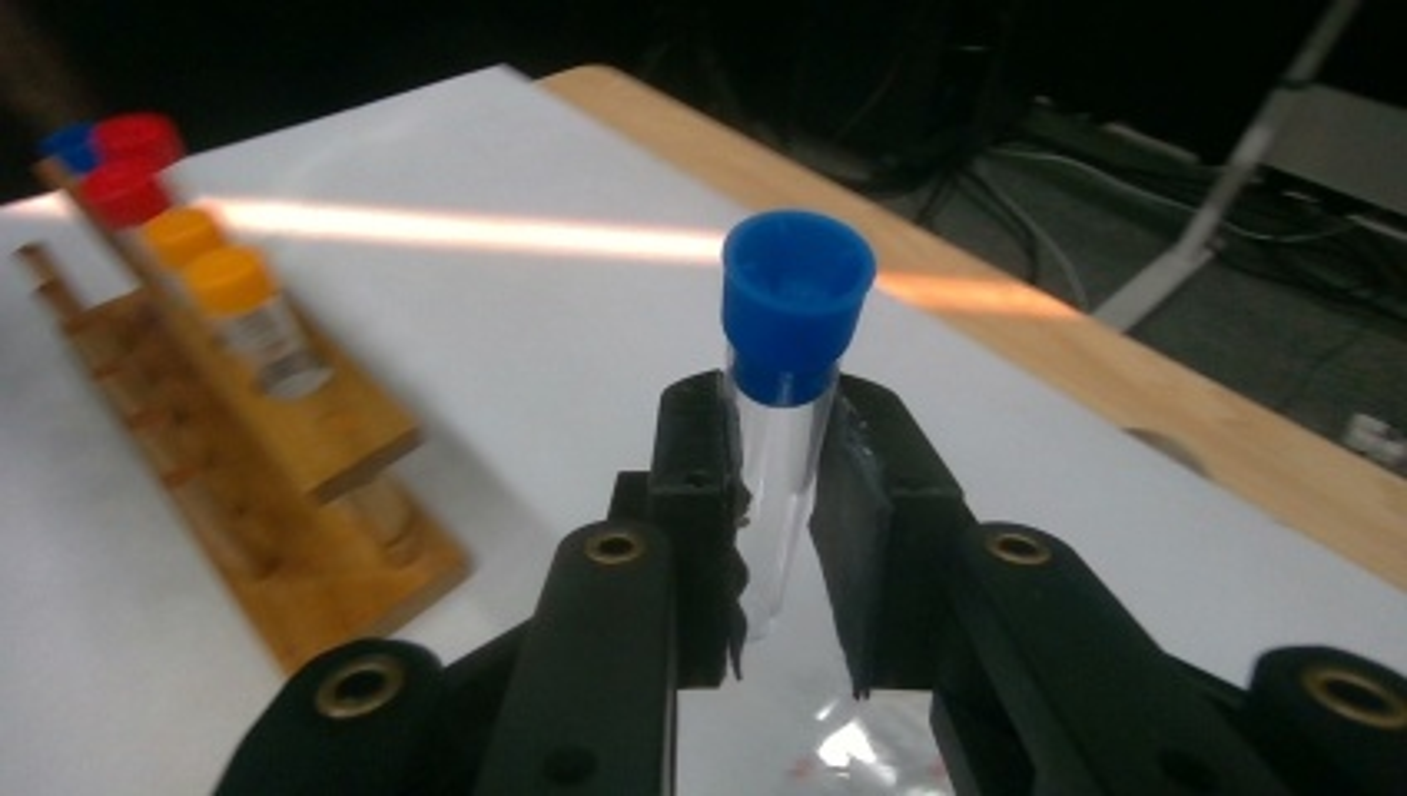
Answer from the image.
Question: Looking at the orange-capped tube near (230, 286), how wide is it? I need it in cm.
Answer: 2.0 cm

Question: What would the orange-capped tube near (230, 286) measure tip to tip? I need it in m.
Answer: 0.047 m

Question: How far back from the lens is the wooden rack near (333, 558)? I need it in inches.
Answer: 10.2 in

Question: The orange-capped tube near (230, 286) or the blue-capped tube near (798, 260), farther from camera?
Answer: the orange-capped tube

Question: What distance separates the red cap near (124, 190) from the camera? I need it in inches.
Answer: 8.2 in

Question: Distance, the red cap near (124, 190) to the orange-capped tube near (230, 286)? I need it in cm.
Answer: 5.3 cm

